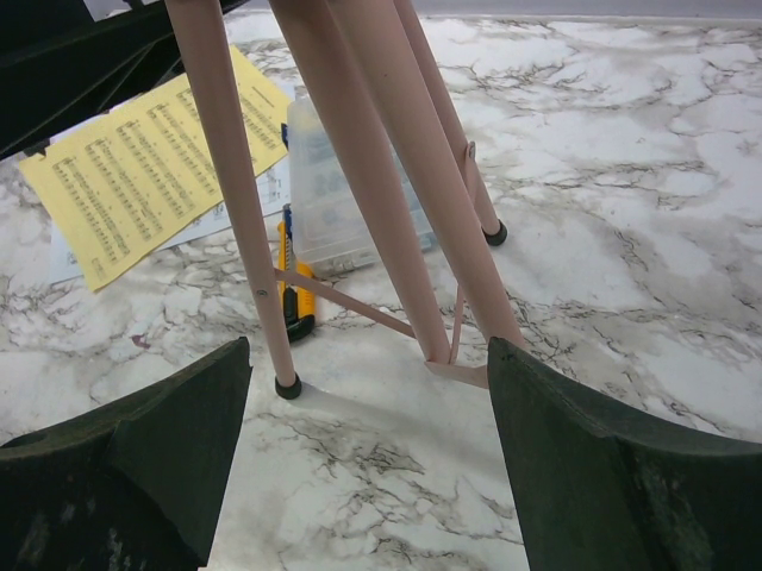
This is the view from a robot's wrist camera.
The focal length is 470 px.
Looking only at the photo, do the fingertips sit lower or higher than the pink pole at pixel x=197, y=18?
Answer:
The fingertips are lower in the photo.
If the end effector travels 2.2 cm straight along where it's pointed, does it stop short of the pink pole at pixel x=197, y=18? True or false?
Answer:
True.
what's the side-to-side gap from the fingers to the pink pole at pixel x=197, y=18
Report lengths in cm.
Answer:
From here, 4.4 cm left.
